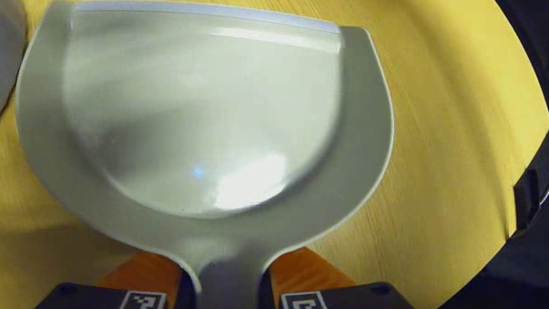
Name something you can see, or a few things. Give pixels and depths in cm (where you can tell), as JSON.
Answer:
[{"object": "gray dustpan", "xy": [206, 112], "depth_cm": 14.8}, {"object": "yellow wooden desktop", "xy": [442, 94]}]

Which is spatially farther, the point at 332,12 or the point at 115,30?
the point at 332,12

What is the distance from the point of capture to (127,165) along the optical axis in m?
0.135

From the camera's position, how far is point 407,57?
224mm

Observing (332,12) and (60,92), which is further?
(332,12)

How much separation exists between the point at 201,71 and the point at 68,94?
0.244 ft

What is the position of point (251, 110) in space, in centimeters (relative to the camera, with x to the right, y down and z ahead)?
(-1.2, -2.7, 15.6)

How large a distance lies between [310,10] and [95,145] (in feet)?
0.601

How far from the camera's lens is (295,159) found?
6.39 inches

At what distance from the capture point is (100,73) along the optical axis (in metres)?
0.127

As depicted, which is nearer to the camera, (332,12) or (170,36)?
(170,36)

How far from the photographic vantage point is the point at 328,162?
163 mm

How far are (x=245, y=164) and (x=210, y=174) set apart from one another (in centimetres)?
1.9

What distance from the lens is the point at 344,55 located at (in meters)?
0.173

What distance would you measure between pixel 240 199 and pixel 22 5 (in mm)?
206

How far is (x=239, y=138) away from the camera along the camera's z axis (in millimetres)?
154

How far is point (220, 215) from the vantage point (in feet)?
0.475

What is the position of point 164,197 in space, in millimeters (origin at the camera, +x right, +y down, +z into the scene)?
(-55, 26, 140)
